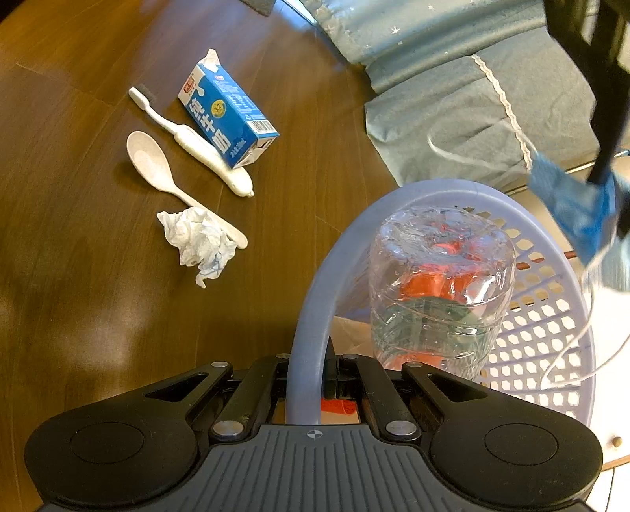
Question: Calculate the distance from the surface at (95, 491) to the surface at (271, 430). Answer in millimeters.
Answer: About 40 mm, straight-line.

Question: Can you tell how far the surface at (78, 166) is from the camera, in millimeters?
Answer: 209 mm or so.

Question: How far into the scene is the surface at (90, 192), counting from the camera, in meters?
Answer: 0.213 m.

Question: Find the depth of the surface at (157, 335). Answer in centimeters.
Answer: The camera is 23.1 cm from the surface at (157, 335).

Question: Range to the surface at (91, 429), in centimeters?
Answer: I'd say 5.5 cm.

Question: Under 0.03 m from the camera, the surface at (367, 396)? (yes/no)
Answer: no

